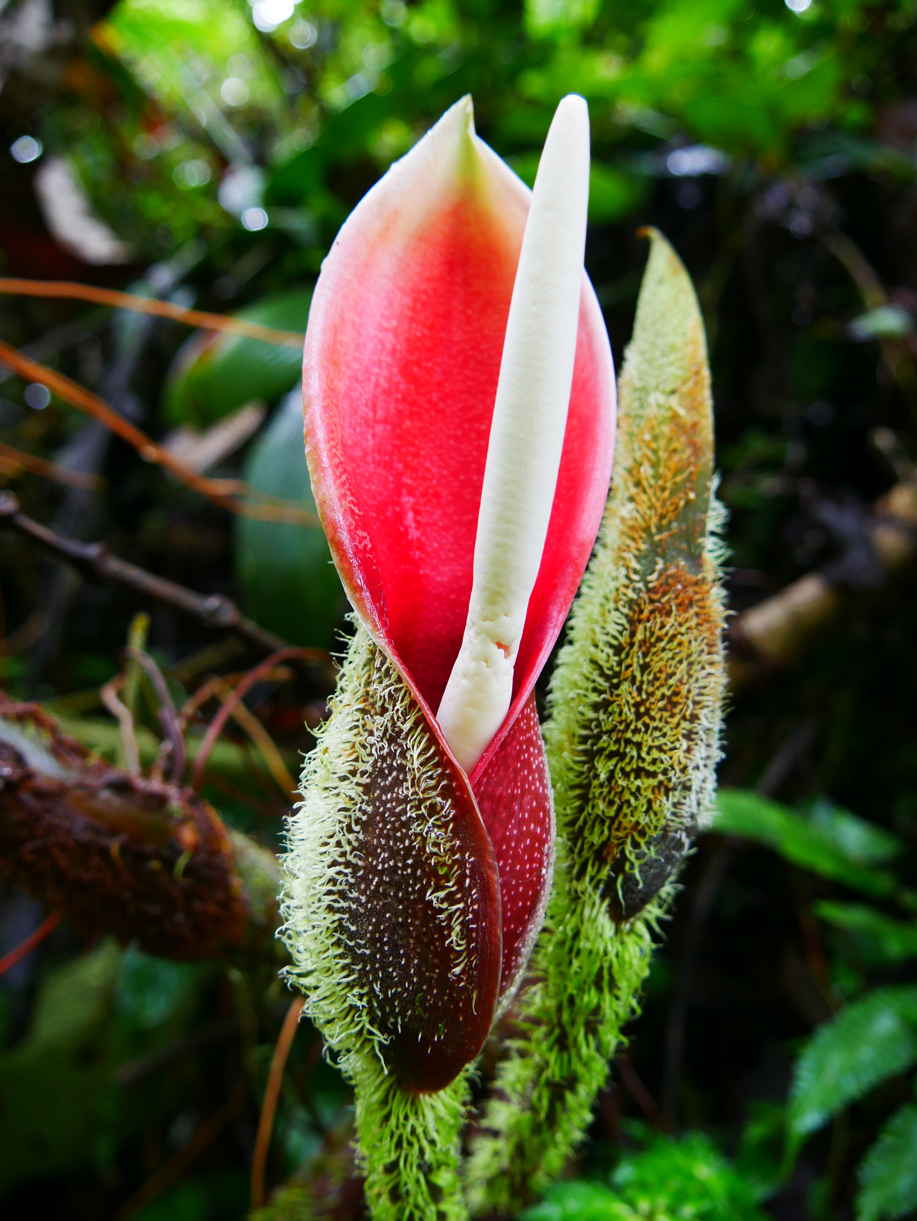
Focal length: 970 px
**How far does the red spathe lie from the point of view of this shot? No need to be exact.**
about 153 mm

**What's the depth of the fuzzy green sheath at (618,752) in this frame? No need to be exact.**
about 143 mm

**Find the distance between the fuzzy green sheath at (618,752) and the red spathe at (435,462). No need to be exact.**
about 53 mm

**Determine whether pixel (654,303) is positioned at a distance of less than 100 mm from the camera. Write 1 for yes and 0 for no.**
0

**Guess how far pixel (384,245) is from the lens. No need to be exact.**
about 146 mm

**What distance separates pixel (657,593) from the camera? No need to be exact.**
about 148 mm

